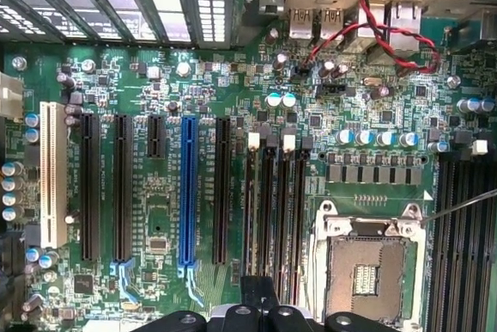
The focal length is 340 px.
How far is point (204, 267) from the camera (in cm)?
21.8
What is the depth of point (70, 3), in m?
0.157
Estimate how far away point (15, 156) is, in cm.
20.9
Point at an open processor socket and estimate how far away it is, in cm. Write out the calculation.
Position in the image: (372, 277)
Endpoints: (305, 266), (424, 269)
Size in pixels = √((424 - 305)² + (269 - 266)²) = 119 px
Real size ≈ 7.9 cm
Distance from the camera = focal length × real size / size in pixels = 340 × 7.9 / 119 = 22.6 cm
